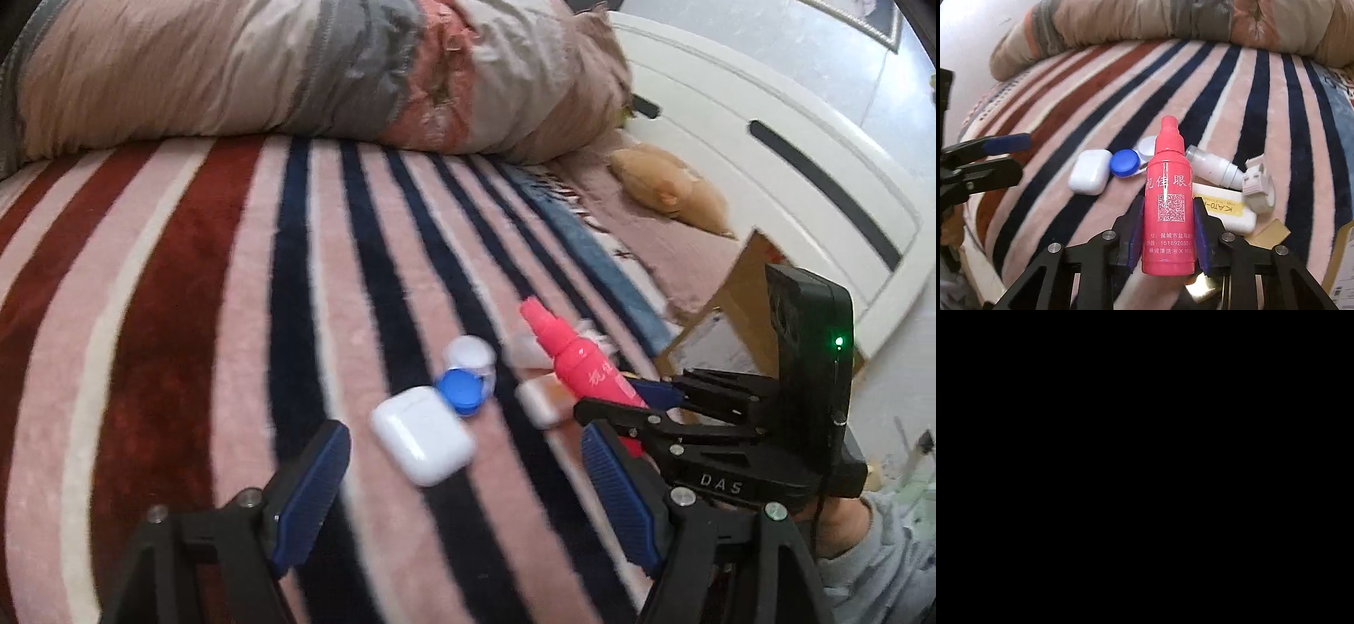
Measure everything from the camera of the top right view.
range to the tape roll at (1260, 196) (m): 0.121
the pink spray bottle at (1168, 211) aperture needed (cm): 2.9
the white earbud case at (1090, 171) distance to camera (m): 0.169
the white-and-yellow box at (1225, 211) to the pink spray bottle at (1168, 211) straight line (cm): 5.9
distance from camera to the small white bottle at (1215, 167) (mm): 154
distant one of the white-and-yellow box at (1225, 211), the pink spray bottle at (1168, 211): white-and-yellow box
